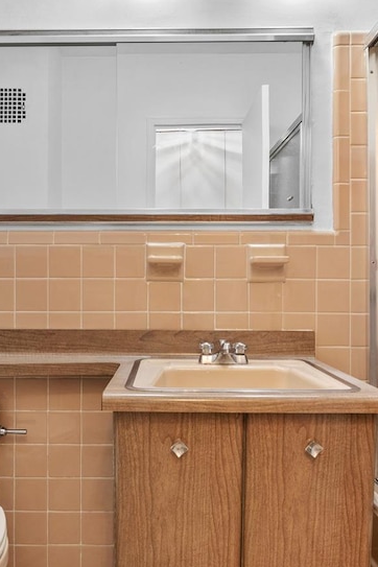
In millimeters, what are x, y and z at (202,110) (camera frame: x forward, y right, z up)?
(1872, 42, 568)

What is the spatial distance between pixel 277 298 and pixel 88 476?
33.5 inches

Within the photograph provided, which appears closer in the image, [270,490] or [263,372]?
[270,490]

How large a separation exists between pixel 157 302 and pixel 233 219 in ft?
1.21

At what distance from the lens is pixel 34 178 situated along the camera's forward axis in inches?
73.8

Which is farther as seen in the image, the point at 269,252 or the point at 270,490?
the point at 269,252

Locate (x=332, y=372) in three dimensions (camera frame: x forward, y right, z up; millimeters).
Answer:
(1630, 398, -246)

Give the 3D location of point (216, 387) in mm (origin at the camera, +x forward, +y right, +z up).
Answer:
(1750, 82, -314)

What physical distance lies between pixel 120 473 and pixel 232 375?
0.54 meters

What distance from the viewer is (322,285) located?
1.91m

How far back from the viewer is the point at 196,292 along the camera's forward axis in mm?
1901

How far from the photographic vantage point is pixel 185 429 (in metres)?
1.29

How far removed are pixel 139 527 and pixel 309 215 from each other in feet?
3.61

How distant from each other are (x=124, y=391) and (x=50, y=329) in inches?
26.3

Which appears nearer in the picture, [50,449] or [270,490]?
[270,490]

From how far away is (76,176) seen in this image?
187cm

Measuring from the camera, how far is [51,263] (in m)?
1.89

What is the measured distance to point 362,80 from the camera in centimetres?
192

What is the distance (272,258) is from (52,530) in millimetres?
1140

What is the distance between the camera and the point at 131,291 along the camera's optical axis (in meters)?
1.90

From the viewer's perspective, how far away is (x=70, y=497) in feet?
6.15
